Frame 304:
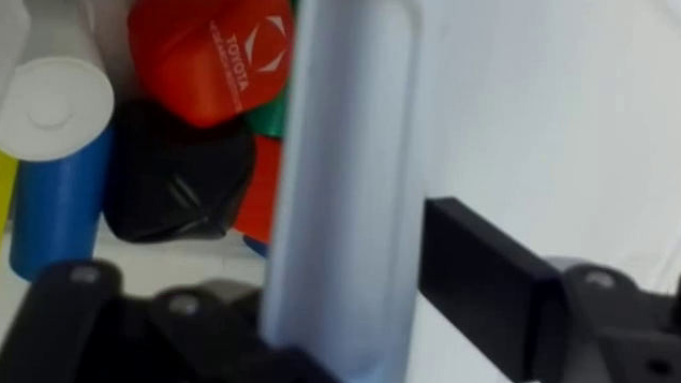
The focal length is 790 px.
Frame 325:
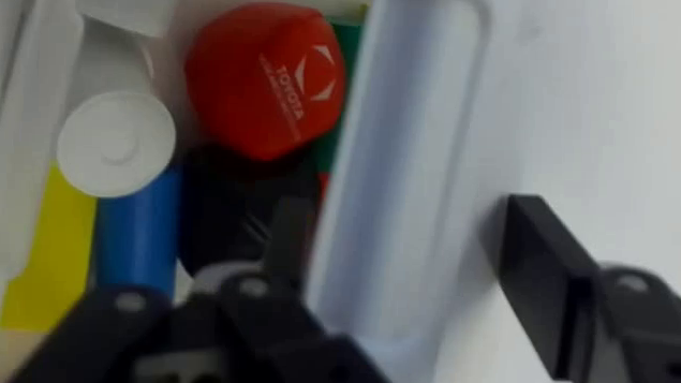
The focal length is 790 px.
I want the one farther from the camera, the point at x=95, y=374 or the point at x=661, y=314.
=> The point at x=661, y=314.
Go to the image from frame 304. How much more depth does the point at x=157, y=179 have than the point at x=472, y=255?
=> 0.134 meters.
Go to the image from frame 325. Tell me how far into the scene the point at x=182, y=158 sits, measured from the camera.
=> 0.305 meters.
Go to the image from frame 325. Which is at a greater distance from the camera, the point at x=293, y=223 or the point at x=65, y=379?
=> The point at x=293, y=223.
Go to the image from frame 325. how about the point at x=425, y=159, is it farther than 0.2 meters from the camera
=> No.
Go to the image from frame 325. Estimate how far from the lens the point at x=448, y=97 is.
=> 0.139 meters.
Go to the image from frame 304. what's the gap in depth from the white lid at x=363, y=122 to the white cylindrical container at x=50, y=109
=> 0.122 meters.
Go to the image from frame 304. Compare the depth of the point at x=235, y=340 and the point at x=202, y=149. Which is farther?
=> The point at x=202, y=149.
